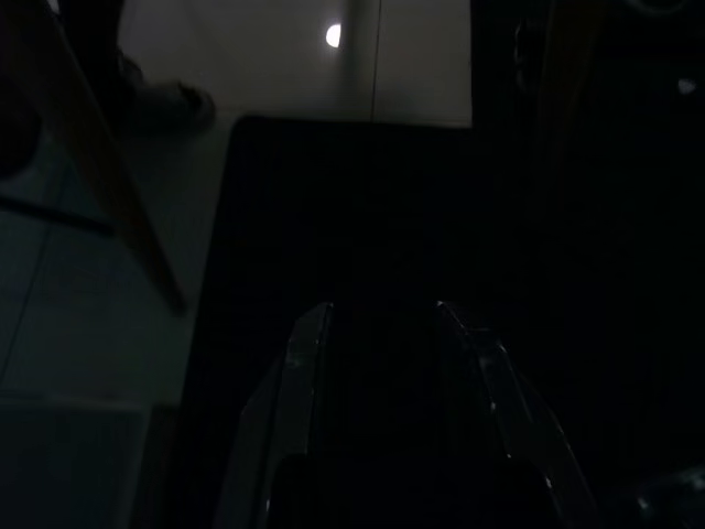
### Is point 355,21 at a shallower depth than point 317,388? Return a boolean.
false

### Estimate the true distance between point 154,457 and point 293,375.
I get 70.1 centimetres.

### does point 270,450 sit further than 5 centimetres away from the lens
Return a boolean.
true

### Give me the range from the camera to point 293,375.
Approximately 8.1 centimetres.

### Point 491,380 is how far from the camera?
Roughly 7.8 centimetres.

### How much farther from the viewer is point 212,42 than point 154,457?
Roughly 32.6 centimetres farther from the camera.

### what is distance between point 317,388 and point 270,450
Roughly 1.4 centimetres.

